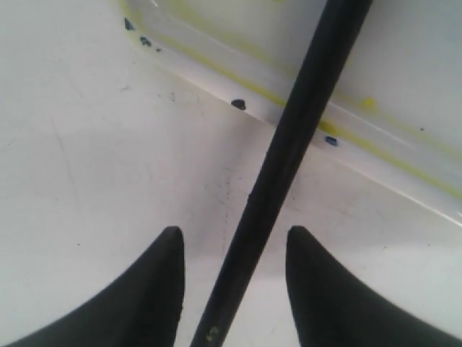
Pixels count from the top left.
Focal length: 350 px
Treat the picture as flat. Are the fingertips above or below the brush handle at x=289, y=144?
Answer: below
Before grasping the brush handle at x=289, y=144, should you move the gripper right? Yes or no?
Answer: yes
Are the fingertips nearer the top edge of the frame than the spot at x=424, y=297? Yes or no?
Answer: yes
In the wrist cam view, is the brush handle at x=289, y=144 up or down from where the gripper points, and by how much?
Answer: up: 37 millimetres
